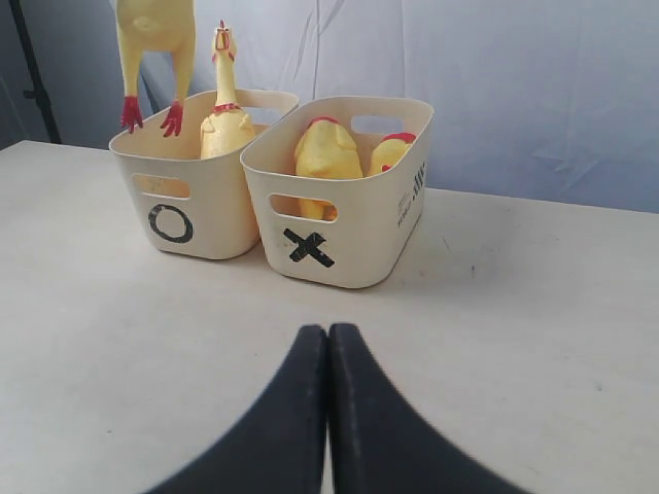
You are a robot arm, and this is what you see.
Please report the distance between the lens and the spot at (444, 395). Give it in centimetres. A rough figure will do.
44 centimetres.
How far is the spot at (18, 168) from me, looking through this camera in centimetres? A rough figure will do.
95 centimetres.
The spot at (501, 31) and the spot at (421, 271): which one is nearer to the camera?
The spot at (421, 271).
